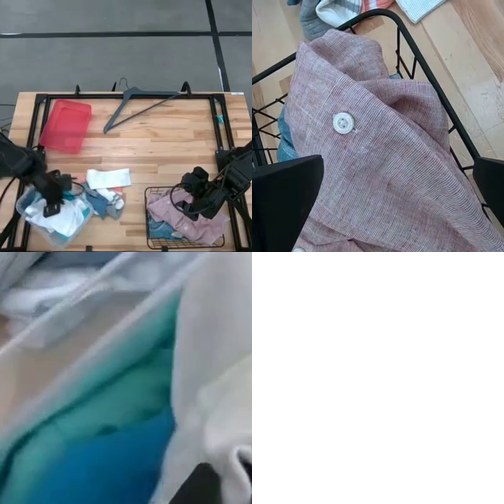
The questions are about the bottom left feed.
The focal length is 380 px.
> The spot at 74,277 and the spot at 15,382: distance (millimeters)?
68 mm
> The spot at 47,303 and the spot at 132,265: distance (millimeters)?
55 mm
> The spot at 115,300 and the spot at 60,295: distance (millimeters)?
33 mm
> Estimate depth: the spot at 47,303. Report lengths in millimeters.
227 mm
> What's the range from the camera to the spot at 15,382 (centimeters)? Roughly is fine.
24 cm
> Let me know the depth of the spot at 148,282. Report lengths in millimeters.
241 mm
